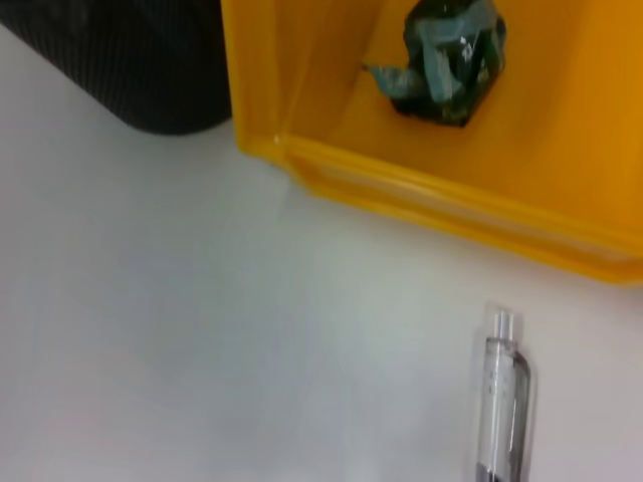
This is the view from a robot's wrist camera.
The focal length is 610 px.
Input: What distance is the point at (x=128, y=336) from the camera at? Round it. Say it as you would aloud.
Output: twenty-four centimetres
Input: the depth at the point at (x=7, y=102)? Round it. Say it as you would aloud.
Output: twenty-six centimetres
Input: How much distance lies between the point at (x=626, y=465) and the pen @ (x=499, y=402), point to point? Round it. Say it as you would aloud.
Output: five centimetres
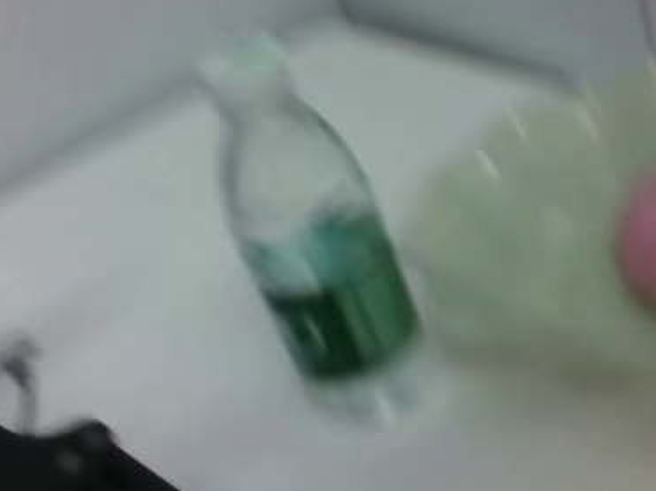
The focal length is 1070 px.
Input: What distance is the point at (x=559, y=105) from the camera at? Round it. Say it as you would aloud.
Output: fifty-three centimetres
Input: the depth at the bottle @ (x=317, y=267)? Round it. Say it as you would aloud.
Output: forty-three centimetres
Input: How much distance lies between the bottle @ (x=317, y=267) and the point at (x=149, y=255), point to point? Round it. Say it as you would aloud.
Output: twenty-four centimetres
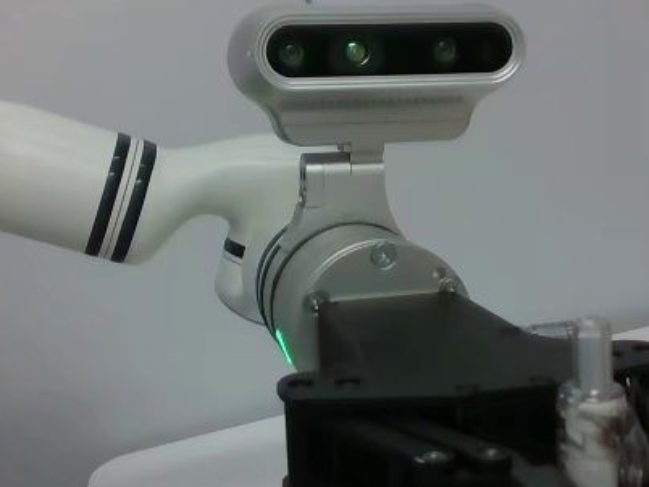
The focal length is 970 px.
Input: What distance is the point at (x=34, y=179) from the camera at? Round it. Say it as you would aloud.
Output: forty-two centimetres
Input: the depth at the point at (x=178, y=116)? Round it. Say it as you would aloud.
Output: seventy-eight centimetres
Input: How much distance lies between the point at (x=496, y=123) and the point at (x=491, y=158), point to point? Round it. Say it as you would aloud.
Output: three centimetres
